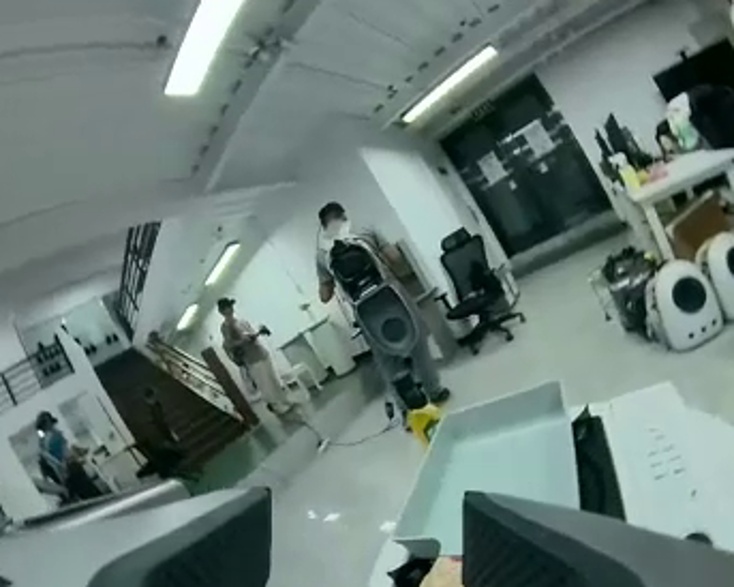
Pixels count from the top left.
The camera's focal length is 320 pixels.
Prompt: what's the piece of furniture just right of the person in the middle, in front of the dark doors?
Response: a black office chair

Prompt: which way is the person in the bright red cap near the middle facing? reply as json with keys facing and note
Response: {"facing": "mostly away from the camera", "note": "the cap is dark, not bright red"}

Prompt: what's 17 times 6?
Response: 17 times 6 is 102.

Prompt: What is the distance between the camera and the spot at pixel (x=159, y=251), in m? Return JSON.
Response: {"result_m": 3.81}

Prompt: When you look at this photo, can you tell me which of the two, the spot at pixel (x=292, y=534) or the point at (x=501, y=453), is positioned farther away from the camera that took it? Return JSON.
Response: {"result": "spot at pixel (x=292, y=534)"}

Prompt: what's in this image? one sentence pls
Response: A tilted wrist-camera view of a white-walled workspace with a few people standing around, a black office chair, a staircase on the left, and a pale tray beyond the dark gripper fingers.

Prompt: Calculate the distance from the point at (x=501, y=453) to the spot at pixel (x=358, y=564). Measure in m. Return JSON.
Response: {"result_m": 1.39}

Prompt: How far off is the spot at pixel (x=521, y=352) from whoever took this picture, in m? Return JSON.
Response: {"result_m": 2.30}

